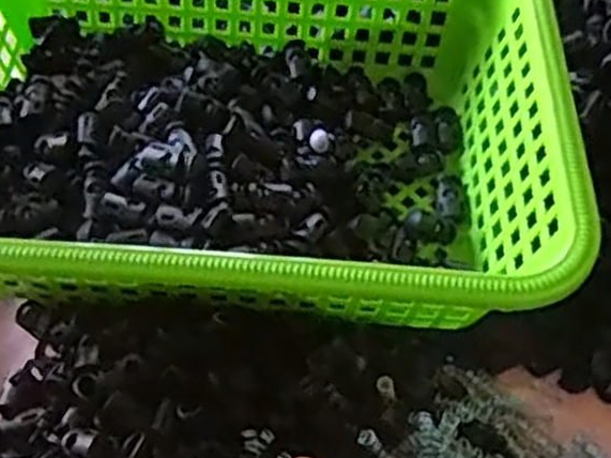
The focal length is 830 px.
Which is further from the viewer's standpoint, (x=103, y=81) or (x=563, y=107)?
(x=103, y=81)

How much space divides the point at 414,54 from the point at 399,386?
0.660 ft

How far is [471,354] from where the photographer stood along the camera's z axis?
0.40 m

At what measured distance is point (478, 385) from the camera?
0.39m

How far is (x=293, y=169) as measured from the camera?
39.5 centimetres

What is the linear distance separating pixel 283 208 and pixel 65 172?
101mm

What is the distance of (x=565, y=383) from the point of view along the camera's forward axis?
397mm

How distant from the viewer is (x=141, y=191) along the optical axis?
1.202 ft

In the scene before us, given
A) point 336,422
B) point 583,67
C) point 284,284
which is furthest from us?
point 583,67

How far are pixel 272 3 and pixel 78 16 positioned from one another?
4.30 inches

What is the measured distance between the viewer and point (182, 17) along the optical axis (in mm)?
460

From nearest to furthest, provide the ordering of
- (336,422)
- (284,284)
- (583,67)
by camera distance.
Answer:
(284,284) → (336,422) → (583,67)

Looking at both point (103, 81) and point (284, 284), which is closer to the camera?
point (284, 284)

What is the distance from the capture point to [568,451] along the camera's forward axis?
372mm

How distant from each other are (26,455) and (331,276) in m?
0.15

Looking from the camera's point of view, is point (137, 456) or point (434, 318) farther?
point (434, 318)

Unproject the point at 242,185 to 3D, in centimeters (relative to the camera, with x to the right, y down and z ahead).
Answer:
(-2.9, -1.9, 37.6)

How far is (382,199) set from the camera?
0.43 metres

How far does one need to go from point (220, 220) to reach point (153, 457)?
0.340 ft

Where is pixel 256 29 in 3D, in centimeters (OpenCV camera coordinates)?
(-2.8, -11.1, 46.7)

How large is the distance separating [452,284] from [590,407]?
0.401ft

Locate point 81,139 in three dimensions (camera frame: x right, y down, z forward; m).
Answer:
(-0.105, -0.042, 0.384)

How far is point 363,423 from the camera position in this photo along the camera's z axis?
35.3 cm
